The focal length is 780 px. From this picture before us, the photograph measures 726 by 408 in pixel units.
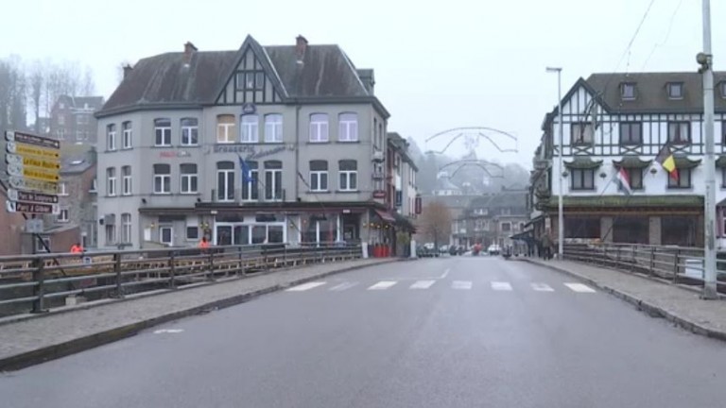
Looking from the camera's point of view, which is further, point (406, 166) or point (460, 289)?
point (406, 166)

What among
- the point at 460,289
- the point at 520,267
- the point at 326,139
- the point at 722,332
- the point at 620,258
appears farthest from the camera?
the point at 326,139

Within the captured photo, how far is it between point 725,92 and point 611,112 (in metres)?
7.65

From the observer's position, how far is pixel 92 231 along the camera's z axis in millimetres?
65500

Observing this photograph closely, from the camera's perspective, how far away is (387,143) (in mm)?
57406

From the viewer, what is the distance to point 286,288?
20906 millimetres

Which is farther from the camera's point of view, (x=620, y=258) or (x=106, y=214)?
(x=106, y=214)

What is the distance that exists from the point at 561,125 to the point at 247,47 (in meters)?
20.0

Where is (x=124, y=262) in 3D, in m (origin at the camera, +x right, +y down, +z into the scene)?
(-5.56, 1.36, 18.11)

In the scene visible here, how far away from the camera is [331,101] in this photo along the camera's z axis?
49.2m

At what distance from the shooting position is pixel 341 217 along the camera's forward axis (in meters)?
48.9

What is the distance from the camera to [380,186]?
51.2 meters

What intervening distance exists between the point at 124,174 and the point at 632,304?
42.5 m

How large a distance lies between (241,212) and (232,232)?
154cm

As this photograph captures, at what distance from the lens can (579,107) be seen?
52594 millimetres

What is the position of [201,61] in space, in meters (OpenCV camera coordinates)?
(-11.08, -9.78, 53.41)

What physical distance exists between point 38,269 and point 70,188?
5582 centimetres

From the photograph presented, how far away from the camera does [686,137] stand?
52344 millimetres

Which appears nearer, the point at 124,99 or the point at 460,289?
the point at 460,289

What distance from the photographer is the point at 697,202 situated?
51.2 m

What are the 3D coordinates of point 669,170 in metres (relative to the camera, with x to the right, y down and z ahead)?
(11.38, -1.24, 28.81)

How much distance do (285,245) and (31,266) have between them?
1832 cm

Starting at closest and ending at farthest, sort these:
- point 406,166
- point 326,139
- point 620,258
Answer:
point 620,258 → point 326,139 → point 406,166
